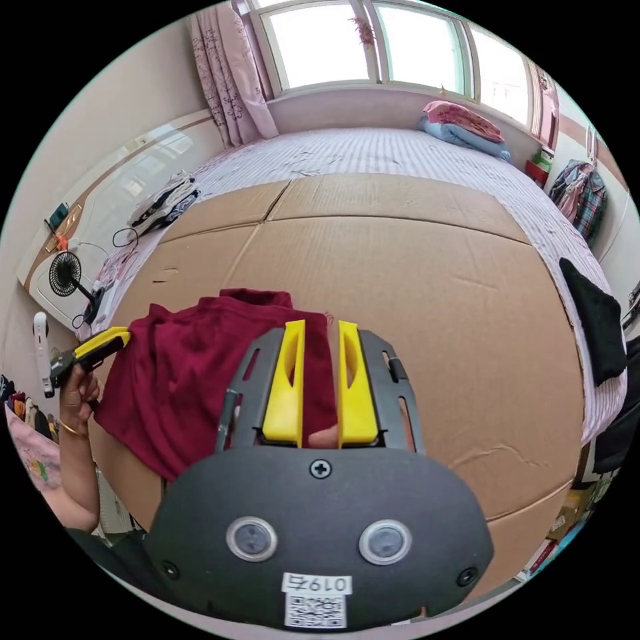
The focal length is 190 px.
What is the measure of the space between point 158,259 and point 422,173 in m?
0.957

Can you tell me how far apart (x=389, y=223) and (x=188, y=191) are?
0.972 meters

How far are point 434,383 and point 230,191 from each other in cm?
94.4

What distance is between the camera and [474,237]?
0.288m

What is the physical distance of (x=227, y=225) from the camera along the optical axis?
436 mm

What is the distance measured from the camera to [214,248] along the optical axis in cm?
39.3

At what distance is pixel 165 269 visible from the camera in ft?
1.345

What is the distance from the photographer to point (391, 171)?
512mm

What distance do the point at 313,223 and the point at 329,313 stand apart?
0.761 ft

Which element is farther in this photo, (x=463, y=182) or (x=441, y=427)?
(x=463, y=182)

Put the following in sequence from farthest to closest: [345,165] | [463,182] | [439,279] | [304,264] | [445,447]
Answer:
1. [345,165]
2. [463,182]
3. [304,264]
4. [439,279]
5. [445,447]

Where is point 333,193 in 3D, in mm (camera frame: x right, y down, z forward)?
(30, -340, 421)

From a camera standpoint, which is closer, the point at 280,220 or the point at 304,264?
the point at 304,264

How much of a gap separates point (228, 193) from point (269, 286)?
59.6 cm

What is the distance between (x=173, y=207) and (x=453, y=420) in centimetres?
115.1

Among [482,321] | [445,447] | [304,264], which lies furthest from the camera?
[304,264]

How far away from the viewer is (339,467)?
0.043 meters

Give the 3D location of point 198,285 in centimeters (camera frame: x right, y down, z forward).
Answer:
(-25.7, -7.7, 33.6)

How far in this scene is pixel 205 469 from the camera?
1.52 inches

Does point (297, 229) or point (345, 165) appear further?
point (345, 165)

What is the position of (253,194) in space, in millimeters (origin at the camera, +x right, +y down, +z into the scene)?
(-223, -422, 506)

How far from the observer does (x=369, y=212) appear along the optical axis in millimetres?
358

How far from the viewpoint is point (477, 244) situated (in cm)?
27.7
